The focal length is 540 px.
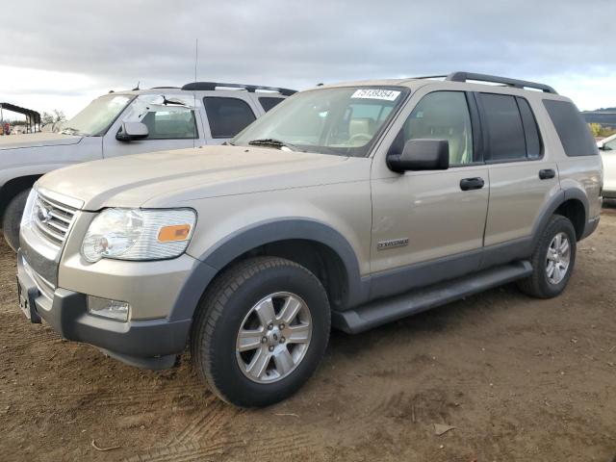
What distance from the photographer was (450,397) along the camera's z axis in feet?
10.4

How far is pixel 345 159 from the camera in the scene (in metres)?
3.28

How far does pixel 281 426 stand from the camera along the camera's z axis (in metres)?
2.82

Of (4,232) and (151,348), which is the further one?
(4,232)

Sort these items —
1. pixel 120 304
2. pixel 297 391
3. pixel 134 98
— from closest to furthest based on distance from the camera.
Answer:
pixel 120 304, pixel 297 391, pixel 134 98

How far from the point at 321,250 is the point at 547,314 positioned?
2524mm

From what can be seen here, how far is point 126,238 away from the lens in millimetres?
2498

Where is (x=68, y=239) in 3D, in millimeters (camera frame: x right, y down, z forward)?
(-1160, 40, 2611)

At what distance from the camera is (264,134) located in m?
4.03

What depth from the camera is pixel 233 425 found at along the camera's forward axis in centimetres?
281

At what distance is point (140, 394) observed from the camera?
3117mm

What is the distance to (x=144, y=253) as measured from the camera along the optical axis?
2461 millimetres

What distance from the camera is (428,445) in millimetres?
2703

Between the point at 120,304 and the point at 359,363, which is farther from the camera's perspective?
the point at 359,363

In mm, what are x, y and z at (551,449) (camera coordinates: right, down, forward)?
(1208, 1089, 2678)

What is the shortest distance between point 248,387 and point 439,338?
1760mm

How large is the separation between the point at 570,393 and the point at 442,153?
64.6 inches

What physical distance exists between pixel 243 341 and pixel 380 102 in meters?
1.87

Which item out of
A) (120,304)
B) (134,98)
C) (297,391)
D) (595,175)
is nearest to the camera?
(120,304)

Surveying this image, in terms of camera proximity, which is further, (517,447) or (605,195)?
(605,195)

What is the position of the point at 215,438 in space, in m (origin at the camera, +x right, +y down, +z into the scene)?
(-0.47, 1.04, 2.70)

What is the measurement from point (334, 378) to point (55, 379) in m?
1.69

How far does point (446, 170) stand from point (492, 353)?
1.33 metres
